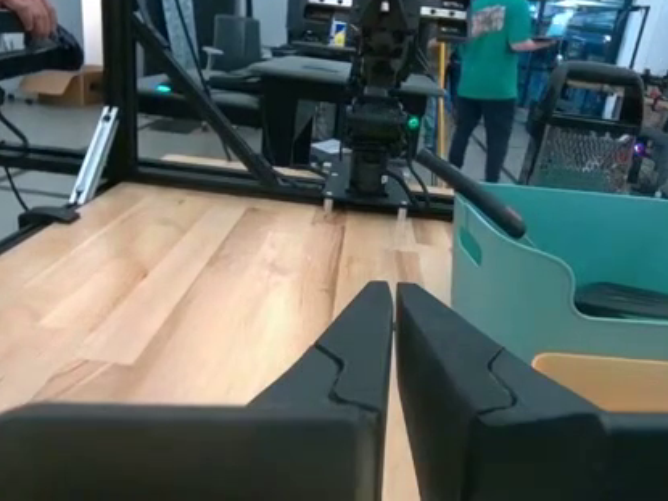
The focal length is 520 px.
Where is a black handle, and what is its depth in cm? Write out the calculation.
Position in the image: (467, 192)
Endpoints: (422, 150), (523, 233)
Size in the image = sqrt((523 - 422)**2 + (233 - 150)**2) = 131 px
Physical size ~ 11.6 cm
Depth = focal length * physical size / size in the image = 520 * 11.6 / 131 = 46.0 cm
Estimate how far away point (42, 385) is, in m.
0.349
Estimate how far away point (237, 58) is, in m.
5.343
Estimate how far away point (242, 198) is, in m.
0.760
